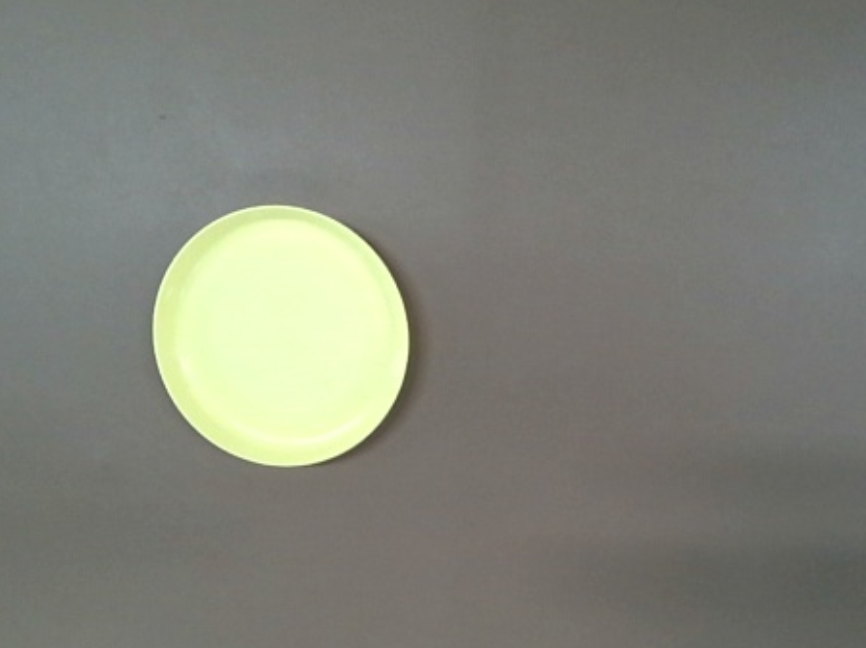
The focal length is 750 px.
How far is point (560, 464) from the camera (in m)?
0.54
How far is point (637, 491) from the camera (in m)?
0.54
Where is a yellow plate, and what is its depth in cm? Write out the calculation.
Pixel: (281, 320)
Opposite edges: (280, 206), (280, 464)
Span in the image = 464 − 206 = 258 px
True span ≈ 18.5 cm
Depth = focal length × true span ÷ span in the image = 750 × 18.5 ÷ 258 = 53.8 cm
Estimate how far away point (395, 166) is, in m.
0.52
